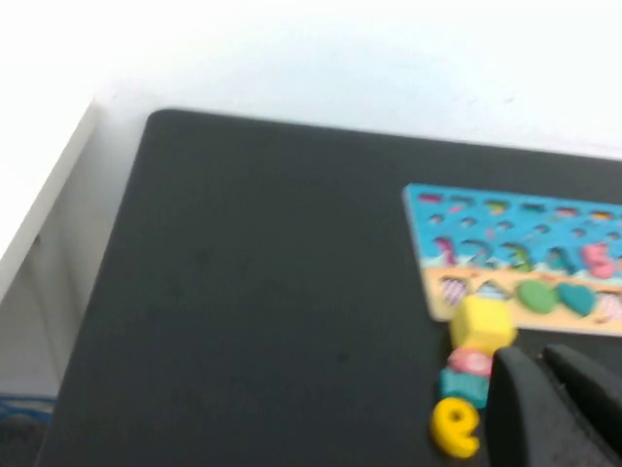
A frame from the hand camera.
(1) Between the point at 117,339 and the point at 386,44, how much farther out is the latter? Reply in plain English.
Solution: That's about 18.6 centimetres.
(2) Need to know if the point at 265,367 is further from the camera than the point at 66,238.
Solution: No.
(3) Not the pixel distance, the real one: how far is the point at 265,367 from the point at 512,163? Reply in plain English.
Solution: The distance is about 43.1 centimetres.
